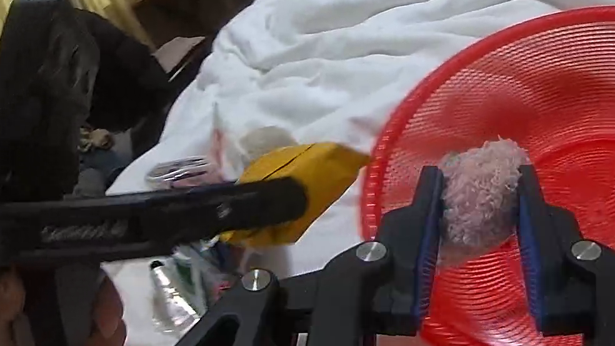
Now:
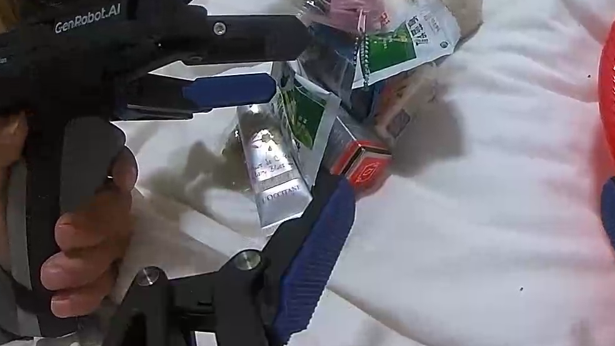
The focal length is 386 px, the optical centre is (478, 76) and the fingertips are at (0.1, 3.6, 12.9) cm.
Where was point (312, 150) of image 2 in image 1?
[196, 296]
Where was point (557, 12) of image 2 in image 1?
[354, 135]
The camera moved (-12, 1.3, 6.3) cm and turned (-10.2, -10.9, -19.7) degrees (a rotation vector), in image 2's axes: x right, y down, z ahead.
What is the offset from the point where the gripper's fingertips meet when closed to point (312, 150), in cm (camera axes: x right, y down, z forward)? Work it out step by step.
Match in image 1: (196, 296)
Lens distortion: too large to triangulate
Estimated depth ≈ 20.2 cm
Right of the camera ≈ -9.5 cm
Down from the camera ≈ 4.2 cm
Offset = (right, down, depth) − fingertips = (-9.5, 4.2, 20.2) − (0.1, 3.6, 12.9) = (-9.6, 0.6, 7.3) cm
Between the fingers? no
